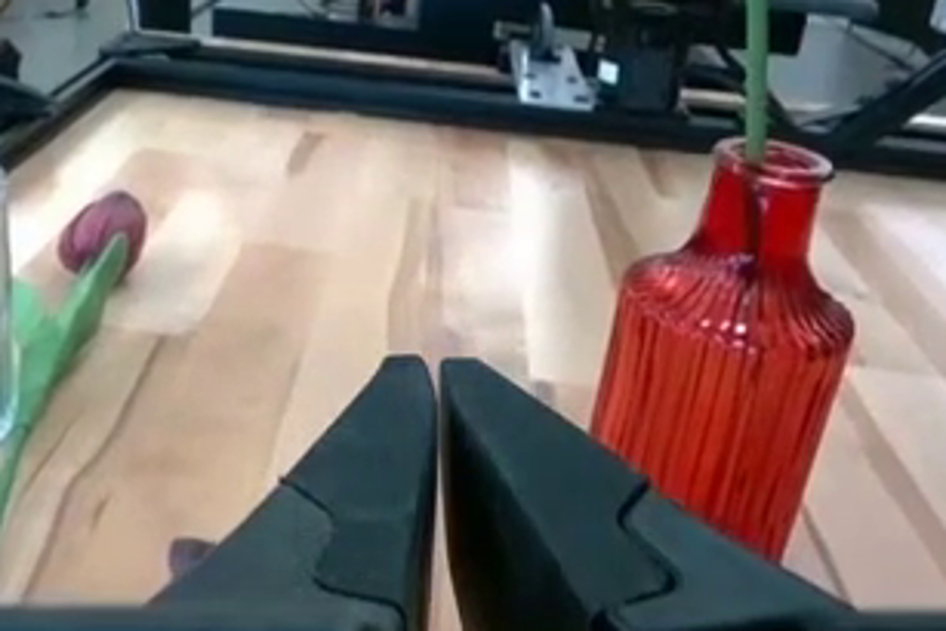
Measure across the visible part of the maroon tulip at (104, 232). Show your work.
Physical span ≈ 3.6 cm
Edge pixels: (60, 232), (146, 232)
Span in pixels = 146 - 60 = 86 px
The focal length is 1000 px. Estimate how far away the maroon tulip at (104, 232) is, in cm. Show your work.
Depth = focal length × physical span / span in pixels = 1000 × 3.6 / 86 = 41.9 cm
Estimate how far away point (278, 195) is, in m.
0.543
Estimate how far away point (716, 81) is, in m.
0.721
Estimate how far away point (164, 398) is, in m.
0.353
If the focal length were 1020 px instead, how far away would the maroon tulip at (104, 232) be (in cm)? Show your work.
Depth = focal length × physical span / span in pixels = 1020 × 3.6 / 86 = 42.7 cm
